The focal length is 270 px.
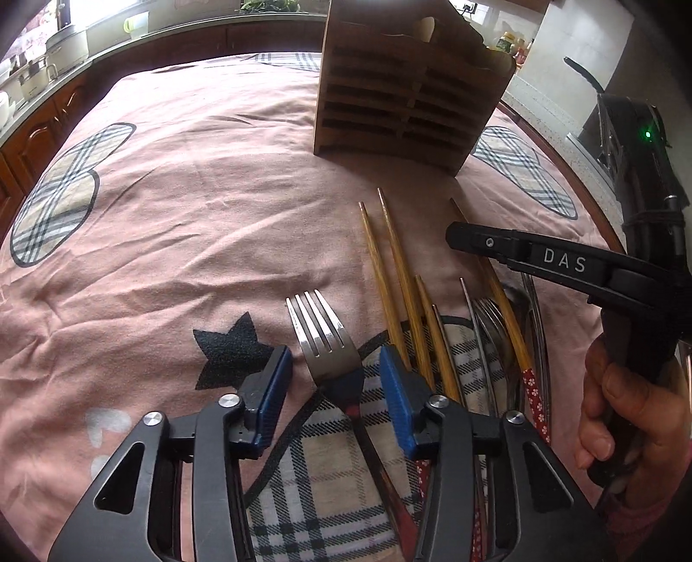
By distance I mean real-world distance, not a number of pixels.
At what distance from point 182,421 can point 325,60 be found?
21.2 centimetres

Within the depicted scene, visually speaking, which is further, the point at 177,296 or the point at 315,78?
the point at 315,78

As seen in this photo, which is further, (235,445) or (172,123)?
(172,123)

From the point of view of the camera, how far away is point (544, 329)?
154 millimetres

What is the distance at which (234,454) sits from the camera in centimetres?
6.4

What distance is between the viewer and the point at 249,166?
0.597 feet

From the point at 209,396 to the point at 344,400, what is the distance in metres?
0.062

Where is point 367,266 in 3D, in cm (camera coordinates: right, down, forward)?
(2.0, -1.0, 15.5)

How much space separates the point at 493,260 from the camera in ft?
0.579

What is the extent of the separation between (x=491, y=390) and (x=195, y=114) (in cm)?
35.7

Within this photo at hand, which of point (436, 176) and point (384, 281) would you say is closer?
point (384, 281)

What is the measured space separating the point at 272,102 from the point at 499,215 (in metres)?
0.263

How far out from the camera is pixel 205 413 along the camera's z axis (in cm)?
7.0

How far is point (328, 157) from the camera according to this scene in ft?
0.665

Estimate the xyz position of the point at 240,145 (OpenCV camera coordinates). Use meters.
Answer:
(-0.078, -0.117, 0.196)

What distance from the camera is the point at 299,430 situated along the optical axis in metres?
0.109

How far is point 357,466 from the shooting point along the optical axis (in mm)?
104
